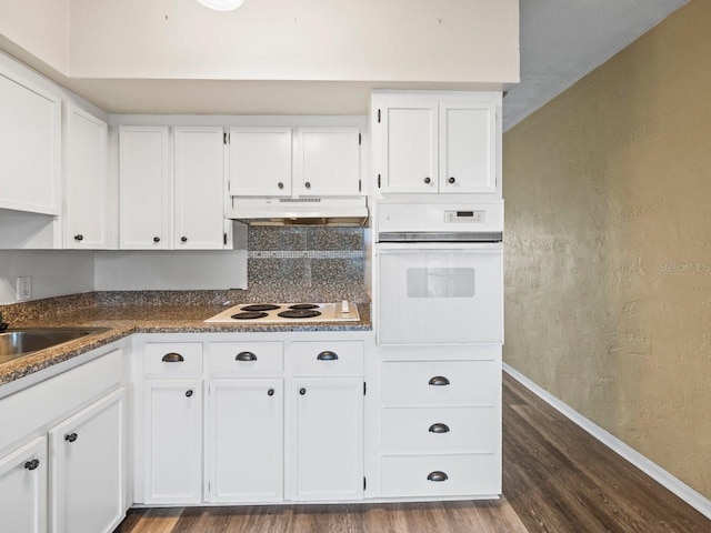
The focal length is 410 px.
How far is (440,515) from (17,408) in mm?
1838

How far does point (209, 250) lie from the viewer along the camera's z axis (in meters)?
2.64

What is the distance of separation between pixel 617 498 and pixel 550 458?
1.43ft

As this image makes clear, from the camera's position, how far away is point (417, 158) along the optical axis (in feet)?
6.81

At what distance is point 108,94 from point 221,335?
141 centimetres

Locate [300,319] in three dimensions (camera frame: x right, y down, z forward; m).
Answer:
(-0.29, 0.28, 2.17)

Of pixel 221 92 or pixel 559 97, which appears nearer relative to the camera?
pixel 221 92

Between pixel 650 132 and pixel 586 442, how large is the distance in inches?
80.5

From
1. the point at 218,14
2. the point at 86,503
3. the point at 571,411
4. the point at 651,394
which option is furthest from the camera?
the point at 571,411

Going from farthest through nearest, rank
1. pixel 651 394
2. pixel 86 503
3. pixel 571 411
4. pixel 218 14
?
pixel 571 411, pixel 651 394, pixel 218 14, pixel 86 503

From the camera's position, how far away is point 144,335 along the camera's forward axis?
2025 millimetres

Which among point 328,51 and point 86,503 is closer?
point 86,503

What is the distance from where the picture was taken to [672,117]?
226cm

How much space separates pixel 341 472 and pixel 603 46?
9.88ft

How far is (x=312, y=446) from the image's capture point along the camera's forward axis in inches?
80.7

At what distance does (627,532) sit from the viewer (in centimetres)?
190

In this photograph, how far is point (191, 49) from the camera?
193 centimetres

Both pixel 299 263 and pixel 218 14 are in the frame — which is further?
pixel 299 263

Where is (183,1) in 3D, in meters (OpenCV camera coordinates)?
(-0.81, -1.25, 1.92)

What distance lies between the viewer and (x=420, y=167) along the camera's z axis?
2076mm

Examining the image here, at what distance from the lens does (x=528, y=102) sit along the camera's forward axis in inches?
141

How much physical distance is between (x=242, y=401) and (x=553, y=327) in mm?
2689

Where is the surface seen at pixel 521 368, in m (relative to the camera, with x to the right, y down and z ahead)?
(1.66, 1.02, 4.09)
